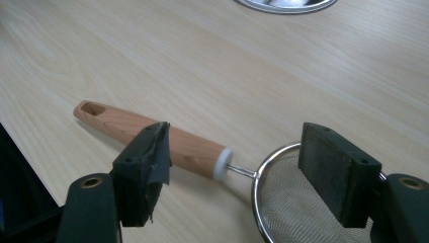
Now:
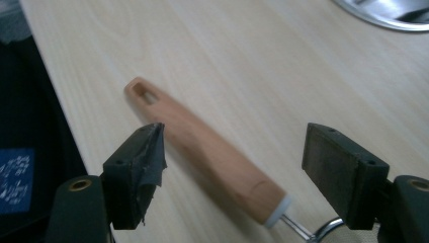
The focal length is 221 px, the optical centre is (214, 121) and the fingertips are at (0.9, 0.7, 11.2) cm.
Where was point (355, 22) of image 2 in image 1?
[263, 15]
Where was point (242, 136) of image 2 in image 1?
[186, 124]
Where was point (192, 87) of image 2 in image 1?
[136, 98]
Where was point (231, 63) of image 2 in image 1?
[166, 71]
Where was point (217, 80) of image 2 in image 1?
[156, 87]
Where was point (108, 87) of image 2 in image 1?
[59, 117]
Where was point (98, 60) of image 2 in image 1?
[47, 98]
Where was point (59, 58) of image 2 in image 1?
[9, 106]
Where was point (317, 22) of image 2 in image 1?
[232, 23]
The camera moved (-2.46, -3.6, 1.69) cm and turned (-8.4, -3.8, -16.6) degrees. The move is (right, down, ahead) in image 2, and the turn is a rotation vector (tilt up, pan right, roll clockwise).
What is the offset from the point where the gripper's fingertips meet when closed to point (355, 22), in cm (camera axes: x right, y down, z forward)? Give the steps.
In image 1: (263, 15)
Lens distortion: small
Corrected for the turn = (263, 15) rotated by (8.4, 3.8, 16.6) degrees = (320, -7)
Shift in x = 320 − 355 = -35 px
Pixels from centre = 320 − 214 = 106 px
Depth = (focal length × move right − pixels from centre × move ahead) ÷ shift = (221 × (-2.46) − 106 × 1.69) ÷ (-35) = (-543.66 − 179.14) ÷ (-35) = -722.8 ÷ (-35) = 20.7 cm
Right of the camera ≈ 13.4 cm
Down from the camera ≈ -9.3 cm
Offset = (right, down, depth) − fingertips = (13.4, -9.3, 20.7) − (0.9, 0.7, 11.2) = (12.5, -10.0, 9.5) cm
Is that point where the fingertips would close? no
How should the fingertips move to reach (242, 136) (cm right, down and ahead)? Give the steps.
In image 1: (186, 124)
Lens distortion: small
Corrected for the turn = (186, 124) rotated by (8.4, 3.8, 16.6) degrees = (205, 86)
Shift in y = 86 − 136 = -50 px
Pixels from centre = 86 − 121 = -35 px
Depth = (focal length × move down − pixels from centre × move ahead) ÷ shift = (221 × (-3.6) − (-35) × 1.69) ÷ (-50) = (-795.6 − (-59.15)) ÷ (-50) = -736.45 ÷ (-50) = 14.7 cm
Right of the camera = (x − centre x) × depth ÷ focal length = (242 − 214) × 14.7 ÷ 221 = 1.9 cm
Down from the camera = (y − centre y) × depth ÷ focal length = (136 − 121) × 14.7 ÷ 221 = 1.0 cm
Offset = (right, down, depth) − fingertips = (1.9, 1.0, 14.7) − (0.9, 0.7, 11.2) = (1.0, 0.3, 3.5) cm
Is that point where the fingertips would close? no
